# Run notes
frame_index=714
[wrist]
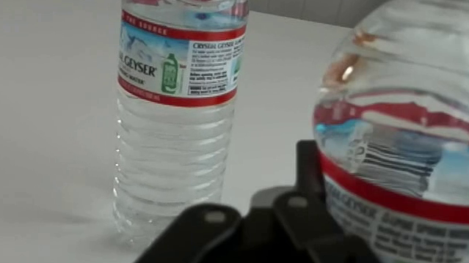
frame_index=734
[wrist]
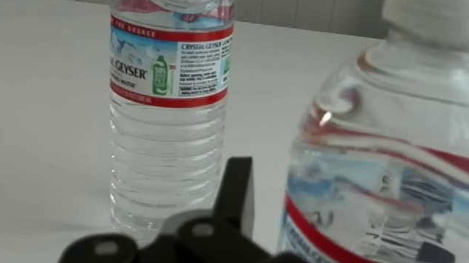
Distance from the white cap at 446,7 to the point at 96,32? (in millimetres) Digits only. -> 630
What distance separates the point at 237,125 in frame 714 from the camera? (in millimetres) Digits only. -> 475
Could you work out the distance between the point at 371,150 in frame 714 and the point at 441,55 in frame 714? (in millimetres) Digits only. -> 29
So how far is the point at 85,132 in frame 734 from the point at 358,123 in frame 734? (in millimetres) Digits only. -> 361
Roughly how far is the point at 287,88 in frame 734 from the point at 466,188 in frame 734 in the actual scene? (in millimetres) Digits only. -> 473
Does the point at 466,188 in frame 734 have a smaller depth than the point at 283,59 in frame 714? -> yes
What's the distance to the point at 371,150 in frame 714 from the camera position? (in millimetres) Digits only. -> 130
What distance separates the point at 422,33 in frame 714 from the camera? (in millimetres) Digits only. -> 127
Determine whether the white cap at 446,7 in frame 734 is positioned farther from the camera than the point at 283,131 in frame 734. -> no
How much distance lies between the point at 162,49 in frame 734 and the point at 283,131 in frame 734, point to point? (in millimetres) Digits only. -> 246
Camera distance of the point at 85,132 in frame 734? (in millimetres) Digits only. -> 453
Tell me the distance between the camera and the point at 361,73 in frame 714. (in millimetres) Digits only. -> 134
